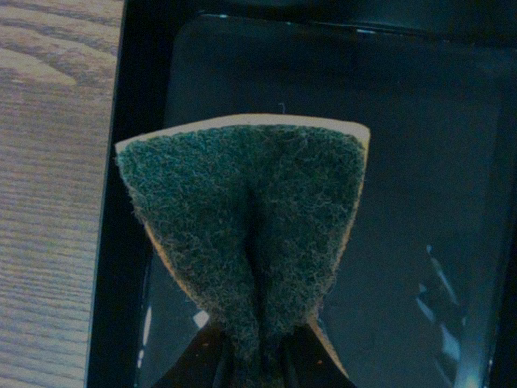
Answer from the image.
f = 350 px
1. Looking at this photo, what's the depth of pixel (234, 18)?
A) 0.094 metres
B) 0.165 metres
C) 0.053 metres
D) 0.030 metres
B)
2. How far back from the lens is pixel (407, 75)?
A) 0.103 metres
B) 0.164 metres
B)
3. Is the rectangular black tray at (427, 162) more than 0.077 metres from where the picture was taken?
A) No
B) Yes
B)
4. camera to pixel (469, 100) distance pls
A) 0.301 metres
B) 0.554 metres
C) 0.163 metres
C)
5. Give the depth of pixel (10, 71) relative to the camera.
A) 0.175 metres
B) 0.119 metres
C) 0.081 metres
A)
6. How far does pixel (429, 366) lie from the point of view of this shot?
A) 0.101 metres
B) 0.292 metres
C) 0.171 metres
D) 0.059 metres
C)
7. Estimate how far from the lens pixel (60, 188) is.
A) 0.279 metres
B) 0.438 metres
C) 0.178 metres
C)
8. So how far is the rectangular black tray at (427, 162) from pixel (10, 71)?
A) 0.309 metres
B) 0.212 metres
B)
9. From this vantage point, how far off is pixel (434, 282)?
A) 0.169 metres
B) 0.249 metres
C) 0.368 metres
A)
